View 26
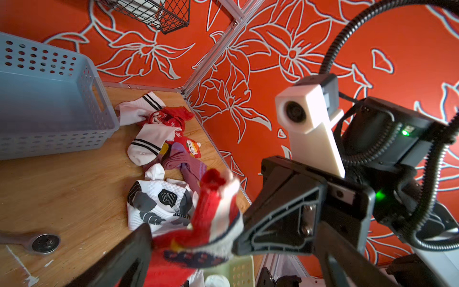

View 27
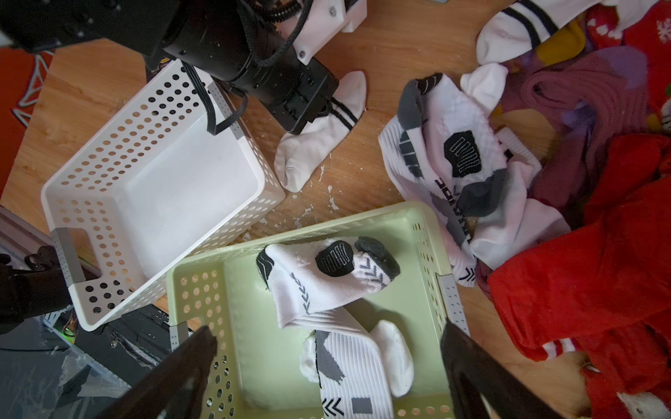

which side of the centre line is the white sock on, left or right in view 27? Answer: right
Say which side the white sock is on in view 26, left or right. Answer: left
